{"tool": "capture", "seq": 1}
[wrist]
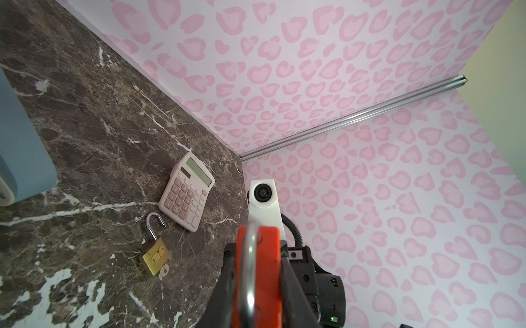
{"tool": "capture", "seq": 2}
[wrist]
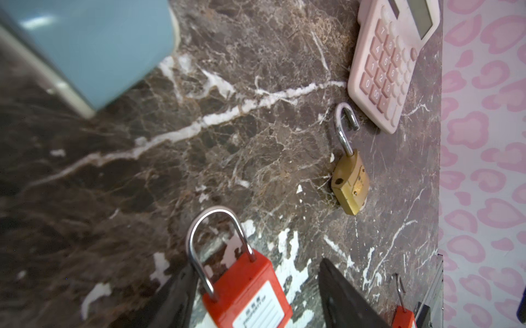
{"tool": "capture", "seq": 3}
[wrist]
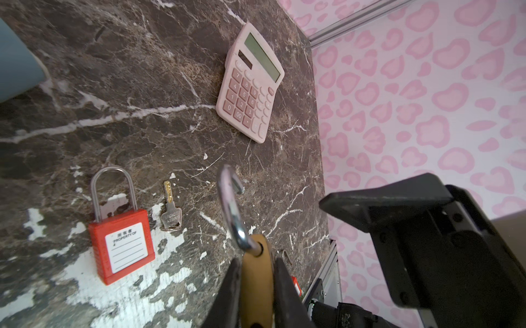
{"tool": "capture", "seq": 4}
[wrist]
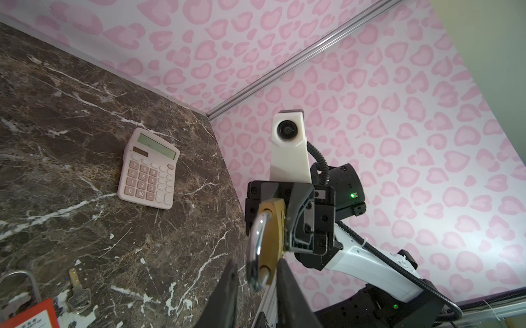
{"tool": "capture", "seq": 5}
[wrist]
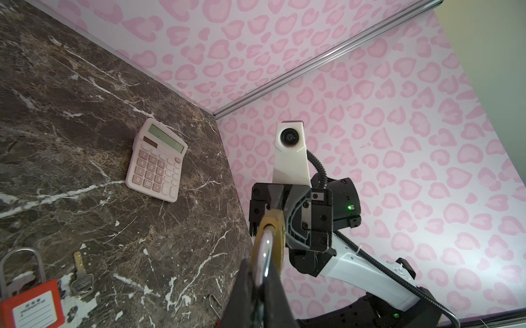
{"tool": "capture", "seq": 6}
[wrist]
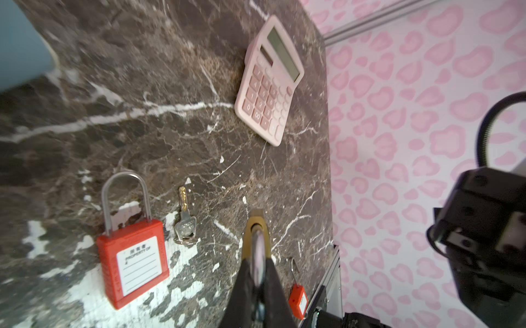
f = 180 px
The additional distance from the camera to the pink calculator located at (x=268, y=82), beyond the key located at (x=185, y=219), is 9.5 cm.
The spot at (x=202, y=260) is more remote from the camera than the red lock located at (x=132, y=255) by 7.3 cm.
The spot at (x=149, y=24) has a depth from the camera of 16.4 cm.
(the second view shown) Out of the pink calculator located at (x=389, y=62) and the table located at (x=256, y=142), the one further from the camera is the pink calculator.
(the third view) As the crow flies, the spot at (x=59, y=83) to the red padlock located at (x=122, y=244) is 12.9 cm.
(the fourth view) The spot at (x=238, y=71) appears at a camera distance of 70.0 cm.
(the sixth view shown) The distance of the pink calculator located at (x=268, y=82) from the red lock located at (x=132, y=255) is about 25.5 cm.
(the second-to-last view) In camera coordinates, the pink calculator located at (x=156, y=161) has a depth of 39.1 cm.
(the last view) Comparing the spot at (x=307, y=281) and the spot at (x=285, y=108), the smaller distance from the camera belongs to the spot at (x=285, y=108).
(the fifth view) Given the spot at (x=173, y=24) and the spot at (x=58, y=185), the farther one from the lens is the spot at (x=173, y=24).
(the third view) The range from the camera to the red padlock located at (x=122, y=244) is 15.3 cm.
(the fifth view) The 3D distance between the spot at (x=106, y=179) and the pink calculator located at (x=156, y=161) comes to 9.8 cm.
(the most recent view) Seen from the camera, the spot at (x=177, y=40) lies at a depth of 18.6 cm.
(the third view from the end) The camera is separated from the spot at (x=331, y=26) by 68.9 cm.
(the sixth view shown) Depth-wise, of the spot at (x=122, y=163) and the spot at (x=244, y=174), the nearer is the spot at (x=122, y=163).
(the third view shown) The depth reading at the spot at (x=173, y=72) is 22.2 cm.
